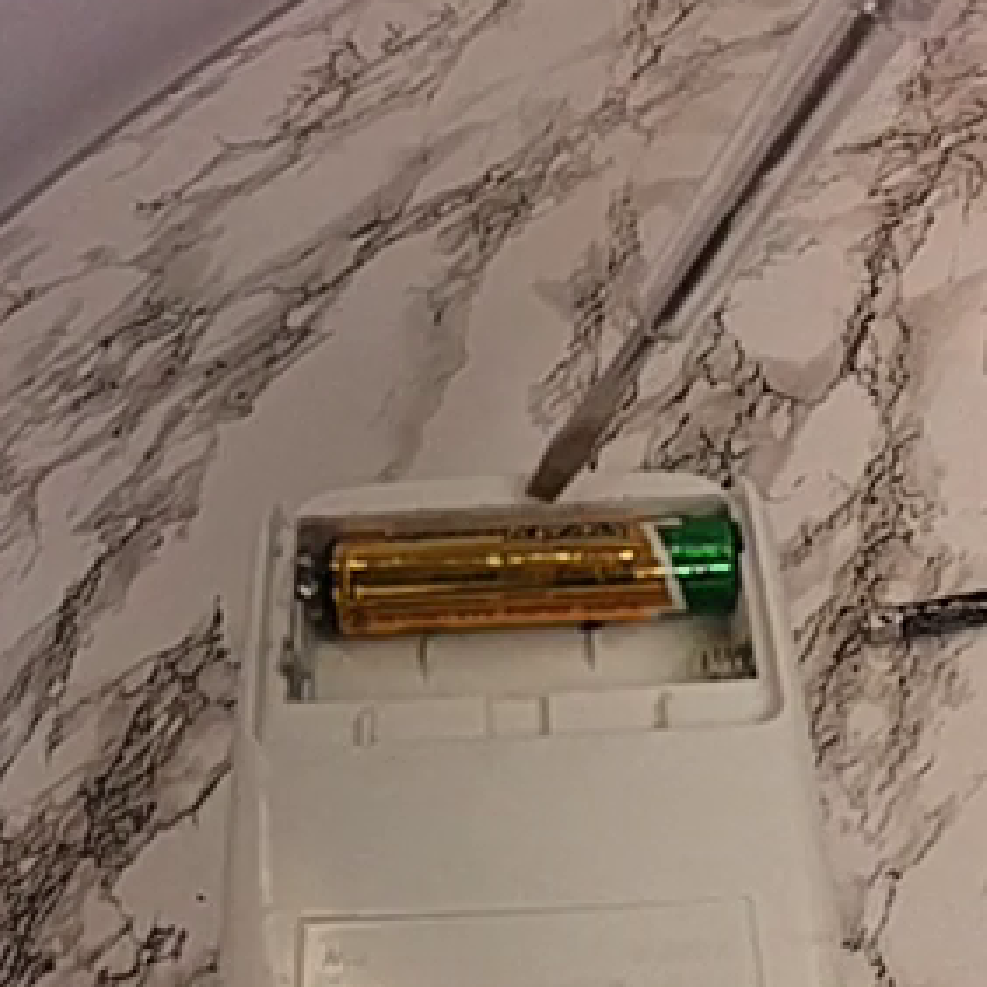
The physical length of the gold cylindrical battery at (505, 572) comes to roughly 4 cm.
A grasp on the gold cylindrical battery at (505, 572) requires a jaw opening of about 1 cm.
